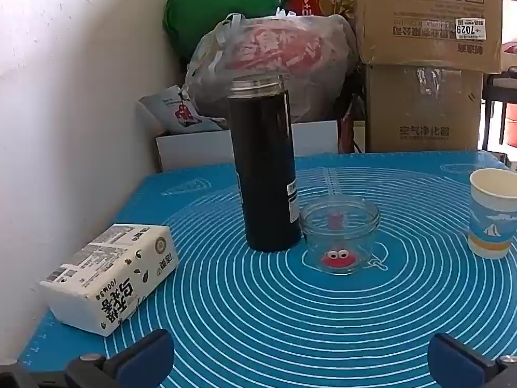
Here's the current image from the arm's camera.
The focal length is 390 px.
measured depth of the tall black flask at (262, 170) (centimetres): 39.8
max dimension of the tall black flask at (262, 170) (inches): 7.8
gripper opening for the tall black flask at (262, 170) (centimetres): 6.4
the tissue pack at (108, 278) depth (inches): 12.5
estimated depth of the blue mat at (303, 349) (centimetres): 31.1
